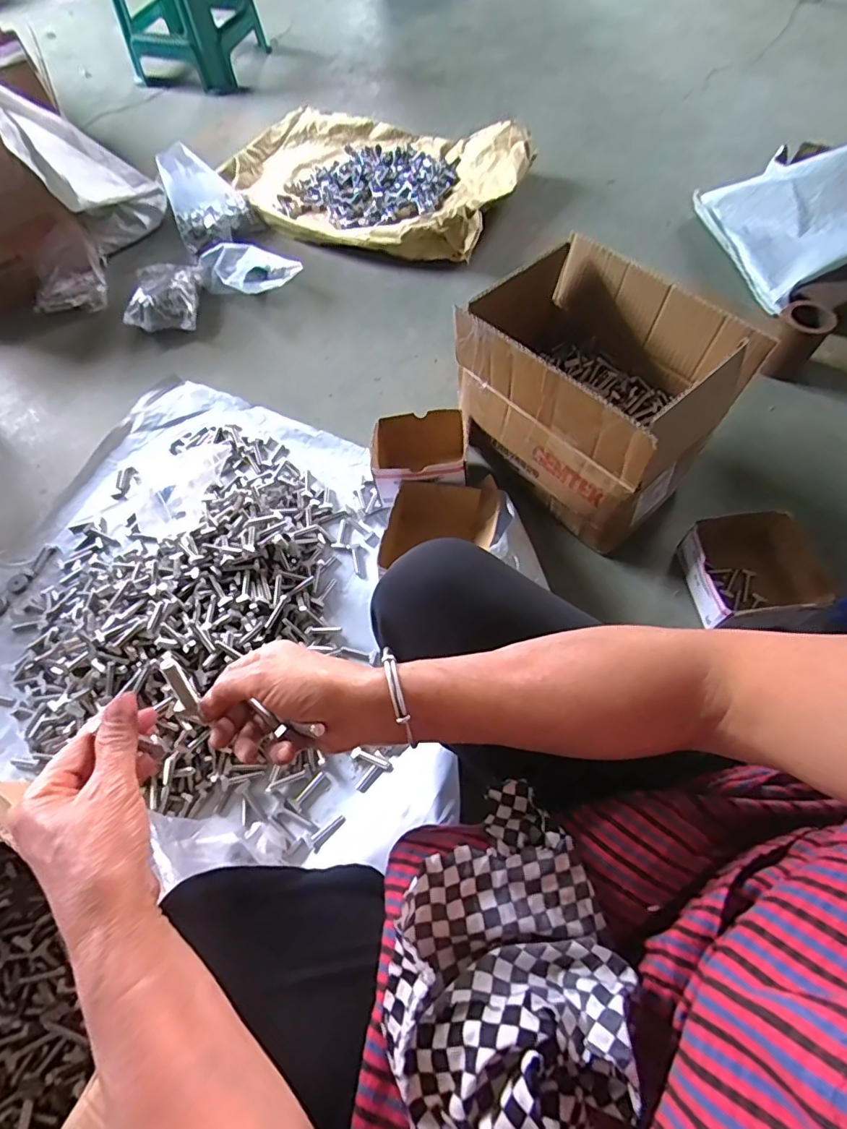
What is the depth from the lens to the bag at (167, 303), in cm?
108.5
